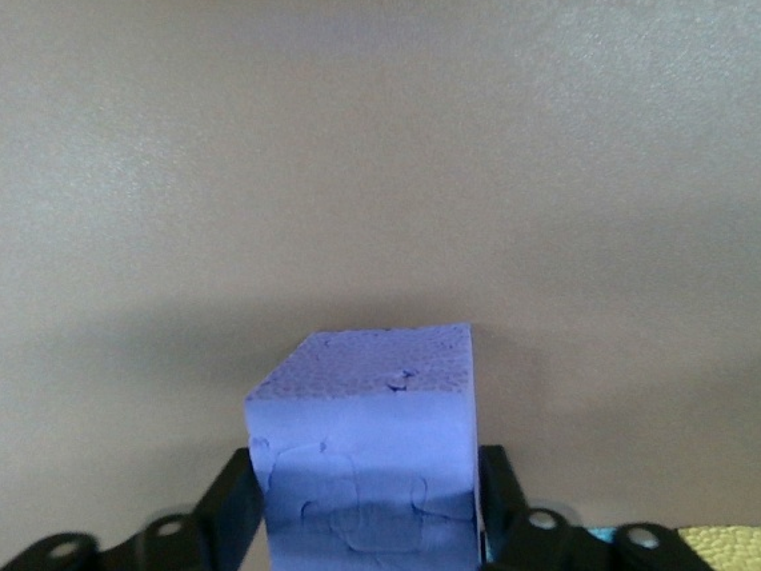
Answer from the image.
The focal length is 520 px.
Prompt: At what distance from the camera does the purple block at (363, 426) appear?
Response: 0.133 m

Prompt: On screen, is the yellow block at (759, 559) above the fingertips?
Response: no

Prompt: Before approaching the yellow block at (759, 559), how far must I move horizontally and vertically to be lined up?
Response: 0.127 m right and 0.034 m down

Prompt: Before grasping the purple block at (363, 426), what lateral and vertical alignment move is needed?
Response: 0.000 m left and 0.024 m up

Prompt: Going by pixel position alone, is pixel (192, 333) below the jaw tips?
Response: no

